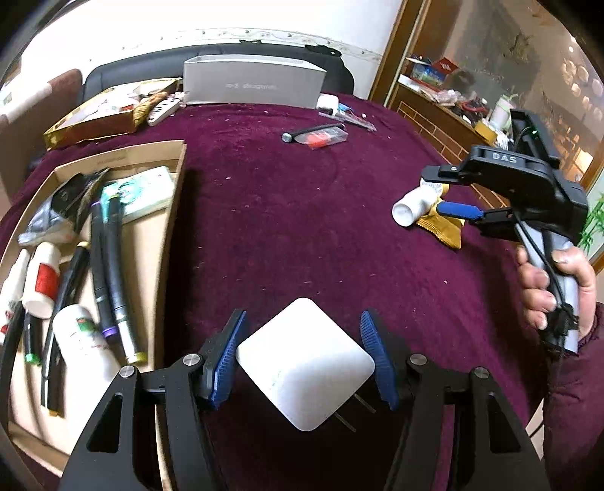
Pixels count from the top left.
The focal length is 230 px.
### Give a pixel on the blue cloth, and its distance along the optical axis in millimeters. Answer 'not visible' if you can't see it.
not visible

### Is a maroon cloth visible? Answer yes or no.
Yes.

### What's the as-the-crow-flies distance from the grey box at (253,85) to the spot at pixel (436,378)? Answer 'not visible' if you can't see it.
Estimated: 498 mm.

